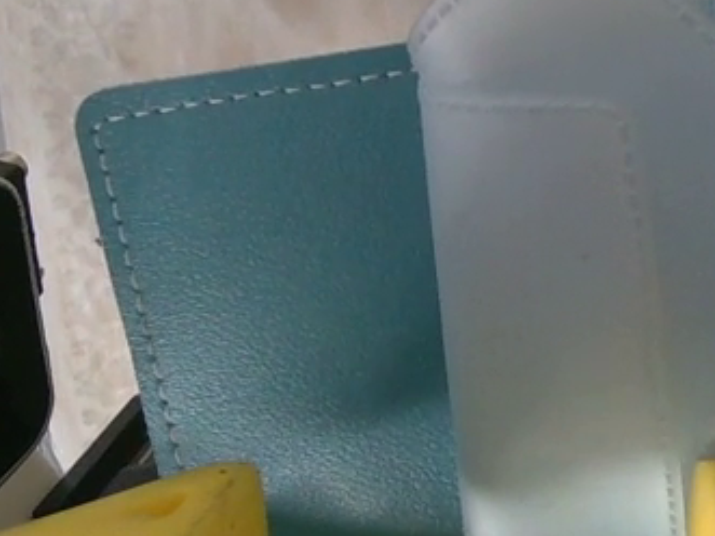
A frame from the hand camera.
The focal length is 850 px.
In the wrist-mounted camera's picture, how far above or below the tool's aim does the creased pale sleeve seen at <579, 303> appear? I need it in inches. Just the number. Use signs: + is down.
-0.9
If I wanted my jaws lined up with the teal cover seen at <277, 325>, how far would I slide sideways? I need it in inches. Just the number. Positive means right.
-0.9
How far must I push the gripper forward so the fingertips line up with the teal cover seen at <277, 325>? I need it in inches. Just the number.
0.5
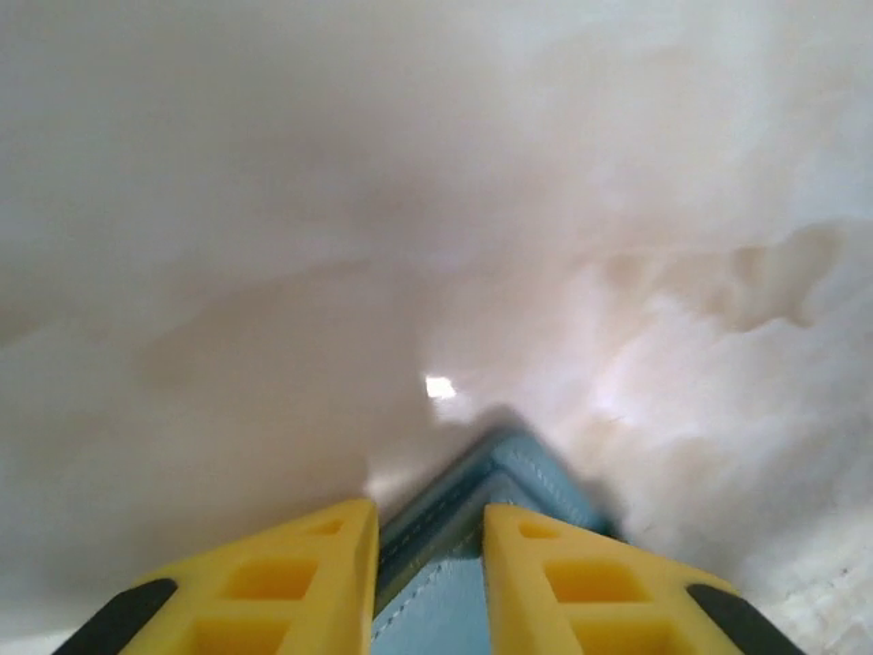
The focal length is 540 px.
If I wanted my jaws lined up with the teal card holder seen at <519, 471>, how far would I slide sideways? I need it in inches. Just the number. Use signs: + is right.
0.7
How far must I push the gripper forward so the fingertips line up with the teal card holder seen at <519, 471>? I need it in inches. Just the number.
0.6
